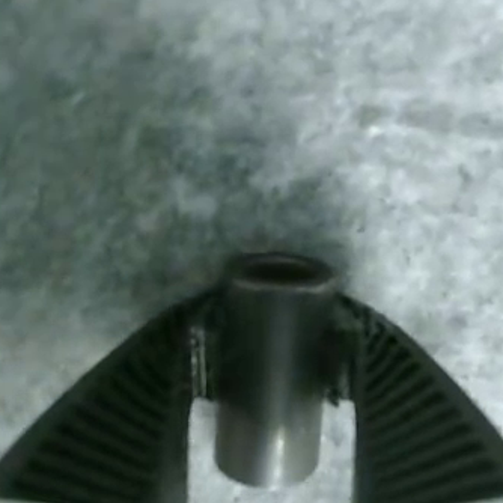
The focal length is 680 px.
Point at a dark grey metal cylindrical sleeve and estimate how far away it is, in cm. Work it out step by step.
Location: (279, 297)
Edge pixels: (262, 485), (281, 255)
Apparent span = sqrt((281 - 262)^2 + (485 - 255)^2) = 231 px
Physical span: about 3.5 cm
Depth = focal length * physical span / apparent span = 680 * 3.5 / 231 = 10.3 cm
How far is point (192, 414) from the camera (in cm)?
11.9
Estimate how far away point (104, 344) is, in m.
0.116
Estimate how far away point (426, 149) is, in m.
0.117
